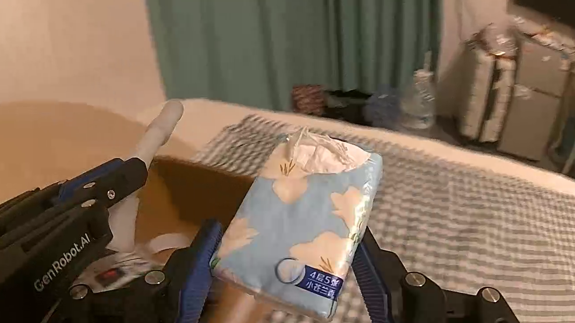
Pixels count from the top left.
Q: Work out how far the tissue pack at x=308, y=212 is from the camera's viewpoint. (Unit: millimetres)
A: 96
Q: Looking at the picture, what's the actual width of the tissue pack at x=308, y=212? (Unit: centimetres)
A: 4.6
